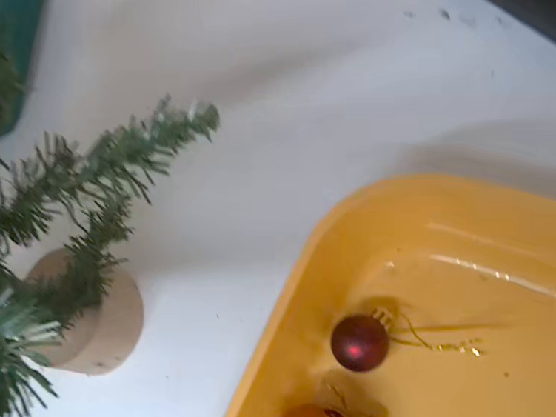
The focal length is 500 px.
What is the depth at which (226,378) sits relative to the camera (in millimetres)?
303

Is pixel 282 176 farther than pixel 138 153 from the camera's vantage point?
Yes

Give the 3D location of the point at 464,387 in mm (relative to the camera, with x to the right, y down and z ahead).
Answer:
(86, 83, 267)

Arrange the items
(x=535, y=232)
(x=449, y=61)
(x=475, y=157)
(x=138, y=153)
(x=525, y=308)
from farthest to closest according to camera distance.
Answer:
(x=449, y=61) → (x=475, y=157) → (x=525, y=308) → (x=535, y=232) → (x=138, y=153)

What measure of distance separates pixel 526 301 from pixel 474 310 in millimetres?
21

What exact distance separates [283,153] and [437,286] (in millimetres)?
119

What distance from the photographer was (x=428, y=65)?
333 millimetres

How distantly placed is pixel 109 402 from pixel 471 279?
230 millimetres

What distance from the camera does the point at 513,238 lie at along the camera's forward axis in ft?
0.855

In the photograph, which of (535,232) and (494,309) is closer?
(535,232)

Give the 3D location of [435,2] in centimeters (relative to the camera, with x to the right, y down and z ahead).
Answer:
(8.5, -11.1, 34.6)

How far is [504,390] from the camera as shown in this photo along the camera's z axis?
26.2 centimetres

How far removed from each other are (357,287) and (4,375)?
19.2 cm

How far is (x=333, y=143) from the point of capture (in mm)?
334

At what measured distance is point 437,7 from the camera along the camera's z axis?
1.127 ft

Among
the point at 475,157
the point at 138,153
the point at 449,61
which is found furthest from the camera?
the point at 449,61

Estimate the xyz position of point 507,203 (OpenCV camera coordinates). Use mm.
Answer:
(87, 0, 233)

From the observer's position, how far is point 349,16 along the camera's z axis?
14.26 inches

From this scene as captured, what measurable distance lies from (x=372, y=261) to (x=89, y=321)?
0.167 m

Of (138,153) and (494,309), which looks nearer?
(138,153)

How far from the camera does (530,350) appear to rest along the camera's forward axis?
10.43 inches

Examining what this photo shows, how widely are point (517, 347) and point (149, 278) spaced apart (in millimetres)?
214

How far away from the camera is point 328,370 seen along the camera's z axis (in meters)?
0.285
